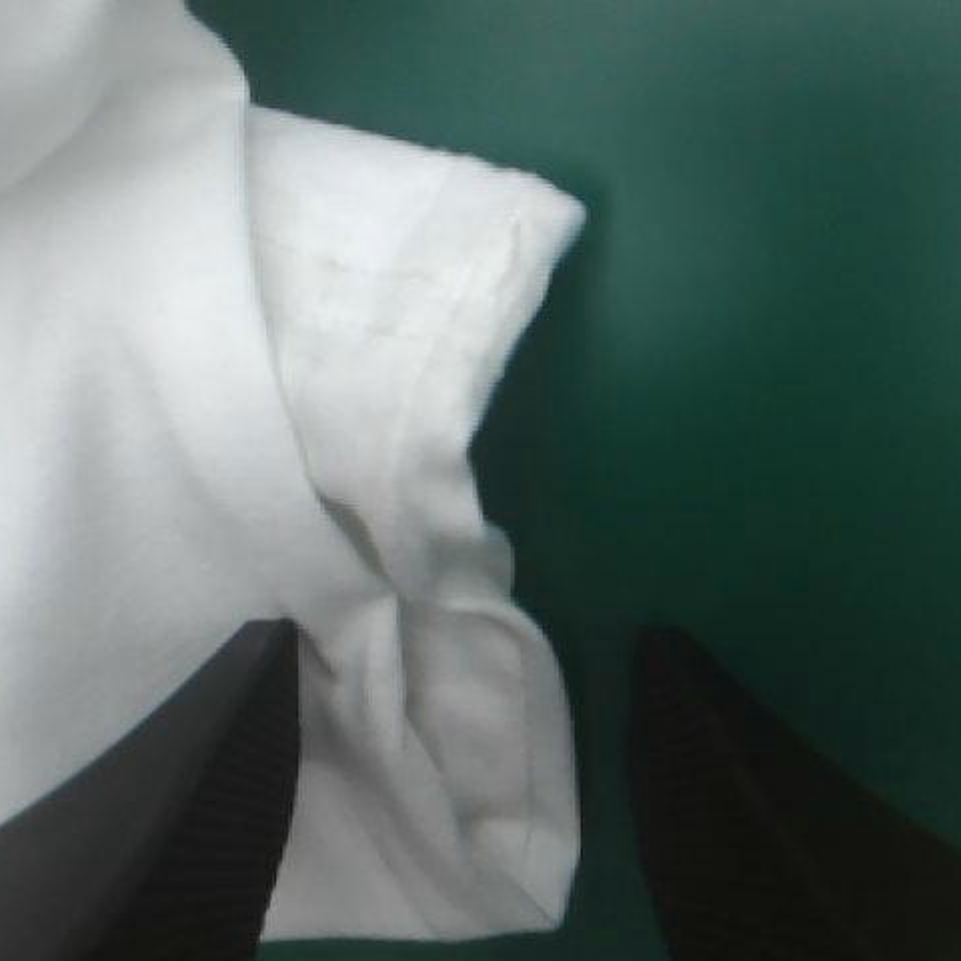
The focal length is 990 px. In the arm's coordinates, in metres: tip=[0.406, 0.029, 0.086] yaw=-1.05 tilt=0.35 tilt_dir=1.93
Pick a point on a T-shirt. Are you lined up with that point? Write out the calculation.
T-shirt: at (59, 399)
Spot straight below the gripper: (465, 693)
Gap right in the picture ≈ -0.046 m
Gap up in the picture ≈ 0.036 m
Picture right, in the arm's axes = (cos(yaw), sin(yaw)) = (cos(-1.05), sin(-1.05)) = (0.498, -0.867)
Picture up, in the arm's axes = (-sin(yaw), cos(yaw)) = (0.867, 0.498)
Move = gap right · picture right + gap up · picture up = -0.046 · (0.498, -0.867) + 0.036 · (0.867, 0.498) = (0.008, 0.058) m
Goal = tip + move = (0.406, 0.029) + (0.008, 0.058) = (0.414, 0.087) m
Length of the move = √(0.008² + 0.058²) = 0.059 m
Lined up (within 0.02 m)? 0.059 ≥ 0.02, so no
